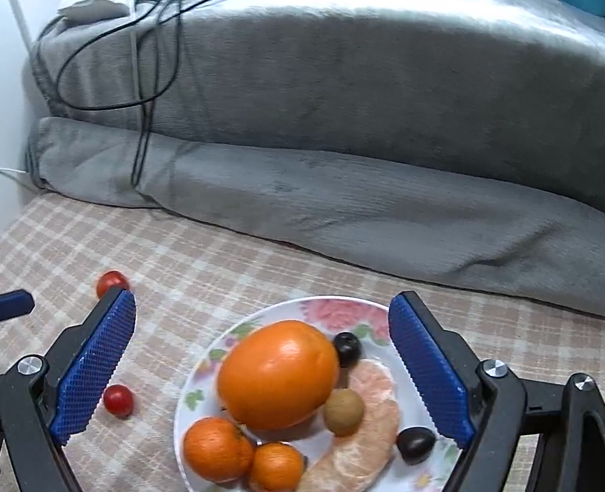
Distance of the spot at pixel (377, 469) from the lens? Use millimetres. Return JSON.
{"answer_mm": 174}
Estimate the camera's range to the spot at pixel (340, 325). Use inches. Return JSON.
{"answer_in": 10}
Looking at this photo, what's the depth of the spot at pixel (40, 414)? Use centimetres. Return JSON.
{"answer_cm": 5}
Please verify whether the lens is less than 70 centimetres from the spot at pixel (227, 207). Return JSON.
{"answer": true}
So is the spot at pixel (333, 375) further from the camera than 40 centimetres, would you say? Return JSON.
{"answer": false}
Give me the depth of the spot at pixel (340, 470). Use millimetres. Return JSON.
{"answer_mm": 178}
